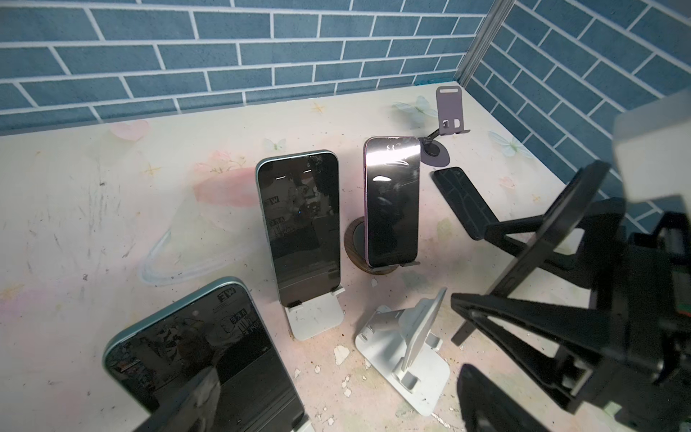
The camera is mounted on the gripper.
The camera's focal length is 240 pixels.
Identify the one closer to the camera: the surface at (206,94) or the surface at (138,388).
A) the surface at (206,94)
B) the surface at (138,388)
Answer: B
Please tell me the depth of the surface at (516,15) as seen from the camera.
A) 189 centimeters
B) 58 centimeters
C) 32 centimeters
D) 105 centimeters
Answer: B
In terms of distance from the camera, by what margin does the surface at (588,86) exceed the surface at (182,351)?
A) 39 centimeters
B) 20 centimeters
Answer: A
Tell me which of the surface at (89,85) and the surface at (283,99) sits nearer to the lens.
A) the surface at (89,85)
B) the surface at (283,99)
Answer: A
Roughly how far is the surface at (516,15) from the surface at (283,99) in the actual scene?
A) 59 centimeters
B) 84 centimeters
C) 173 centimeters
D) 121 centimeters
Answer: A
Determine the distance from the surface at (182,351) to the surface at (89,85).
A) 47 centimeters
B) 25 centimeters
Answer: A
